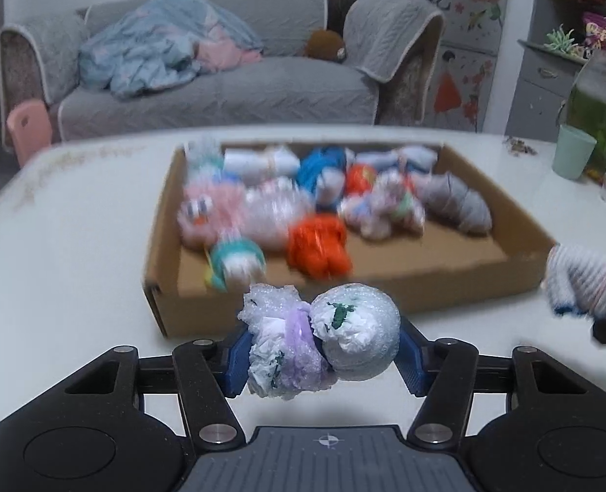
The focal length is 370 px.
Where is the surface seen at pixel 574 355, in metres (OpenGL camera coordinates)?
(0.218, -0.090, -0.227)

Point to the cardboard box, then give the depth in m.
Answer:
(427, 287), 0.244 m

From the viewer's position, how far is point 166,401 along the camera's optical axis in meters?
0.198

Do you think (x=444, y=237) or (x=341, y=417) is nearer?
(x=341, y=417)

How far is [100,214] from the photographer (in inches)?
13.99

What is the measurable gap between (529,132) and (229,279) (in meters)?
1.639

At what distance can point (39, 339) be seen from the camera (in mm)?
220

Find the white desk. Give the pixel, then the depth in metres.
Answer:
(60,263), 0.290 metres

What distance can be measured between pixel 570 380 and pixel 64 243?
39.5 centimetres

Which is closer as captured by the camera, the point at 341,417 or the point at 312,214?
the point at 341,417

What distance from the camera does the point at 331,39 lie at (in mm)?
1468

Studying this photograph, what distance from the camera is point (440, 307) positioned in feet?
0.869

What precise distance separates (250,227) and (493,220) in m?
0.247

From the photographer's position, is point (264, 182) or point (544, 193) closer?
point (264, 182)

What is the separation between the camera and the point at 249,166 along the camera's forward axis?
0.361 metres

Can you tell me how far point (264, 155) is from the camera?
37.8 centimetres

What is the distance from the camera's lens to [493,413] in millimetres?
196

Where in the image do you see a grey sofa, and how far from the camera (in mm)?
[231, 92], 1147 mm

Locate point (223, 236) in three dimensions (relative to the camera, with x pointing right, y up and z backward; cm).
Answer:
(-6.3, 0.8, -28.3)

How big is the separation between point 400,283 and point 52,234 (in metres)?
0.344
